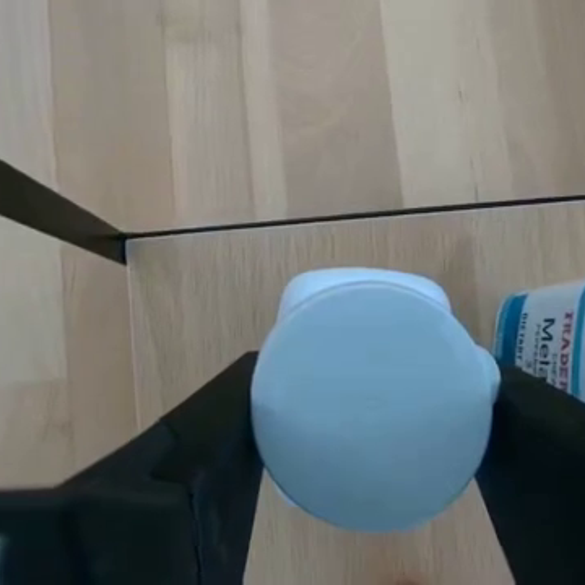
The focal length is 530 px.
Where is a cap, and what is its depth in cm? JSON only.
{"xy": [267, 405], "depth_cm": 8.3}
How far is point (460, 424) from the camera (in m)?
0.082
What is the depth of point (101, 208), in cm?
21.5
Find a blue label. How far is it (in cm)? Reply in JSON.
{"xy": [548, 338], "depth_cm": 12.6}
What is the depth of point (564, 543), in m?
0.068
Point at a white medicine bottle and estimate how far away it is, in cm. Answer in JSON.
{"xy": [372, 398], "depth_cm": 8.2}
